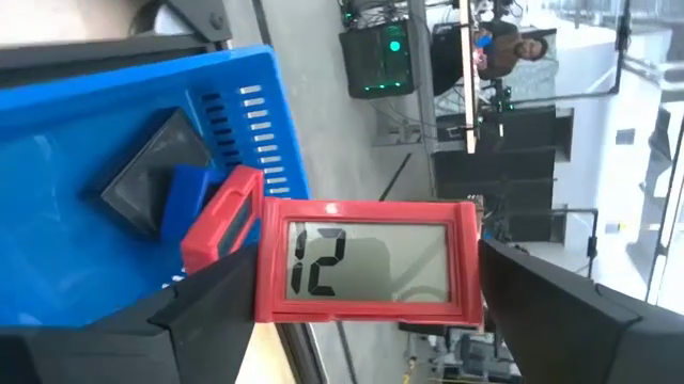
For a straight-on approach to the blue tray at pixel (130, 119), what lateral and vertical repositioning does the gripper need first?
left by 119 mm / up by 33 mm
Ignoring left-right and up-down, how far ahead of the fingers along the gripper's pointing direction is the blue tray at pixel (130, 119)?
79 mm
